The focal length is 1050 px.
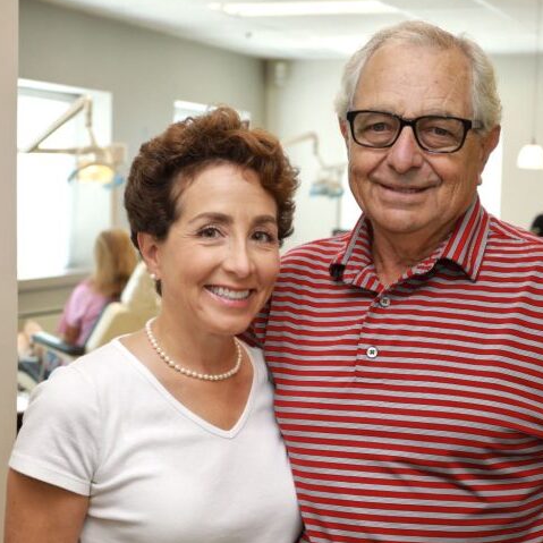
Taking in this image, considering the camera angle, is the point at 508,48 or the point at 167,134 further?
the point at 508,48

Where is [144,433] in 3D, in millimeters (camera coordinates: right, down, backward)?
(-164, 209, -1356)

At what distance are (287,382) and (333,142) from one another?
9377 mm

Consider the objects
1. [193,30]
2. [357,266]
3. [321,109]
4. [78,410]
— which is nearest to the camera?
[78,410]

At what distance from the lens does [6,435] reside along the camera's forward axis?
5.32 feet

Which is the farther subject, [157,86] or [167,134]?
[157,86]

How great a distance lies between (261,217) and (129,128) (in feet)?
23.1

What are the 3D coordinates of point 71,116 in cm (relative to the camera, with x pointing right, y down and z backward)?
(-82, -64, -431)

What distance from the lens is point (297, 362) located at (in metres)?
1.53

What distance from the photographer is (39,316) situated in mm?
7177

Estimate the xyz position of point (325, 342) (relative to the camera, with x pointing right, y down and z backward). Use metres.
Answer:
(0.08, 0.10, -1.51)

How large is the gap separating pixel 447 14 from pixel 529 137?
9.25 feet

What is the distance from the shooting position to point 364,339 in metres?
1.46

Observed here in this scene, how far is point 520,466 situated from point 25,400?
8.42 feet

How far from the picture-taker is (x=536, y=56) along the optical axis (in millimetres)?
9760

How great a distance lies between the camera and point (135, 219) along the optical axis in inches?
57.5

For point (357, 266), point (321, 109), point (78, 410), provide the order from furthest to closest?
1. point (321, 109)
2. point (357, 266)
3. point (78, 410)

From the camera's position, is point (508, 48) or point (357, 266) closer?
point (357, 266)

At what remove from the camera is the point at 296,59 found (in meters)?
10.8

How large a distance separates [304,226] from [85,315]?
612 cm

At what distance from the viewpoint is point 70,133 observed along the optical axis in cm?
811

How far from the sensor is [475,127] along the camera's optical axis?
1.51 meters

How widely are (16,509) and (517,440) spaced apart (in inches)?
25.7
